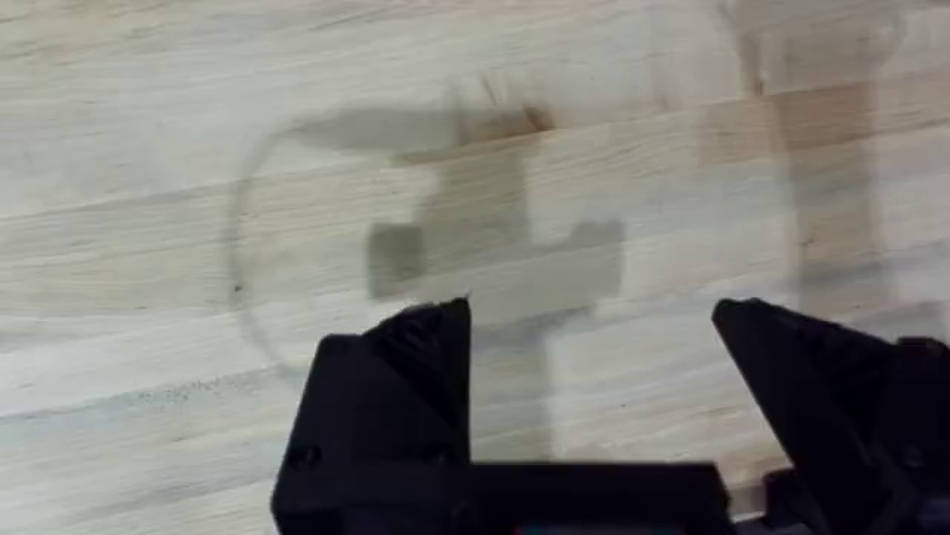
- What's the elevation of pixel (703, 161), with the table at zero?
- 0 millimeters
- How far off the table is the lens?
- 405 millimeters
